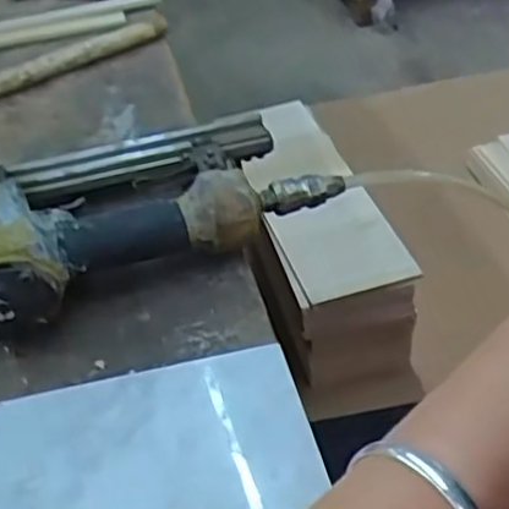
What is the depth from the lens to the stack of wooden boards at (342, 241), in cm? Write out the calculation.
Edge pixels: (279, 103), (389, 406)
True size parallel to the image plane ≈ 32.7 cm
Apparent size = √((389 − 279)² + (406 − 103)²) = 322 px
Focal length ≈ 750 px
Depth = focal length × true size ÷ apparent size = 750 × 32.7 ÷ 322 = 76.2 cm
